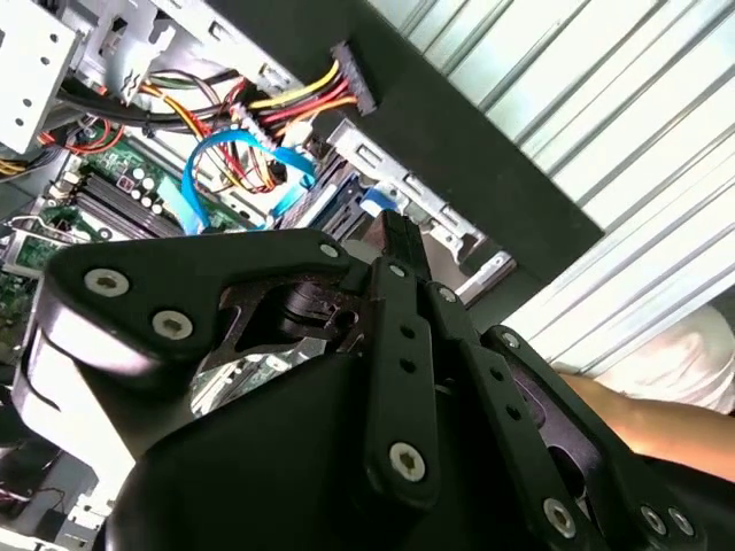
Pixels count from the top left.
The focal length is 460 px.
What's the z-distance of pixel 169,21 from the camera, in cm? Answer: 26 centimetres
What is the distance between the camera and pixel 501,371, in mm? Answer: 96 millimetres
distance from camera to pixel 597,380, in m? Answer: 0.49 metres
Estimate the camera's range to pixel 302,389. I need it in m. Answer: 0.08 metres
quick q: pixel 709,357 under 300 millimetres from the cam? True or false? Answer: false
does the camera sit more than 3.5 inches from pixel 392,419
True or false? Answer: false
